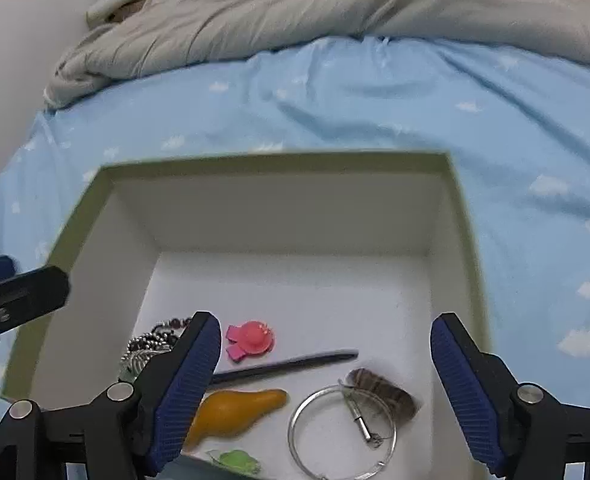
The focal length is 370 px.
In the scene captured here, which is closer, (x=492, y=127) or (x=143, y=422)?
(x=143, y=422)

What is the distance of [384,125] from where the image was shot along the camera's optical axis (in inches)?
14.31

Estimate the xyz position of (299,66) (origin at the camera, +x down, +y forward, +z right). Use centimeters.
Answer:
(-23.9, 47.2, 0.4)

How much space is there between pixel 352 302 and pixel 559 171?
24.3cm

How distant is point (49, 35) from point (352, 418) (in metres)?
1.434

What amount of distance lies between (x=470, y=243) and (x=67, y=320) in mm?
241

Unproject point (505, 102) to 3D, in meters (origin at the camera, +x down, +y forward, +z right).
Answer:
(-0.164, 0.371, 0.252)

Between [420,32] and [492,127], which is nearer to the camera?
[492,127]

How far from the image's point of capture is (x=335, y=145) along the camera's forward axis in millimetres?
368

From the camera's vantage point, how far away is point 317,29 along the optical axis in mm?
509

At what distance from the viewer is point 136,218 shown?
27.8 centimetres

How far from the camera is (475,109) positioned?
1.208ft

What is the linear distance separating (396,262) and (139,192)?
0.650ft

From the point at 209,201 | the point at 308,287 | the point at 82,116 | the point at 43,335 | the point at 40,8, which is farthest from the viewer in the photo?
the point at 40,8

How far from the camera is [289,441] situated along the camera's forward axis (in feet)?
0.688

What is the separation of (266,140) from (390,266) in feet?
0.673

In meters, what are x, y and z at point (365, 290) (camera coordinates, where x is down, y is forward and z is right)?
(0.037, 0.265, 0.051)

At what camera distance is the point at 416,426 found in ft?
0.660

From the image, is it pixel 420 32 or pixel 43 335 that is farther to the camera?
pixel 420 32

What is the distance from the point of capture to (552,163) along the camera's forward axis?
29.8 cm

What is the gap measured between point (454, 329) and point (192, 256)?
249 mm

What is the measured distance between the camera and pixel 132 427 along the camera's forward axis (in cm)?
7.0

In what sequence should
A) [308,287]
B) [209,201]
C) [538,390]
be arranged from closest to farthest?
[538,390] → [209,201] → [308,287]
